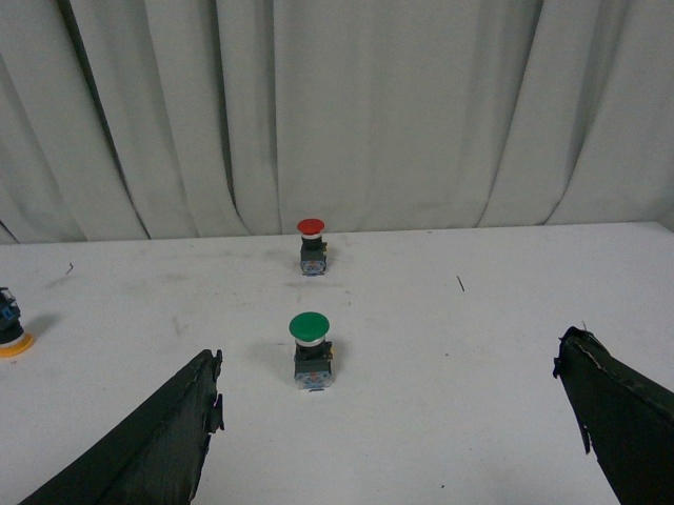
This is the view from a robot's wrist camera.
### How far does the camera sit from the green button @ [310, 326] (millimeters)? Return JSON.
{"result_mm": 395}

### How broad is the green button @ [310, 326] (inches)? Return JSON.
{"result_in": 1.4}

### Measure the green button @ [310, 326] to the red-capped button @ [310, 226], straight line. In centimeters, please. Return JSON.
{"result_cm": 21.1}

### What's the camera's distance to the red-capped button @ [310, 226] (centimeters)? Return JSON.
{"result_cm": 57.5}

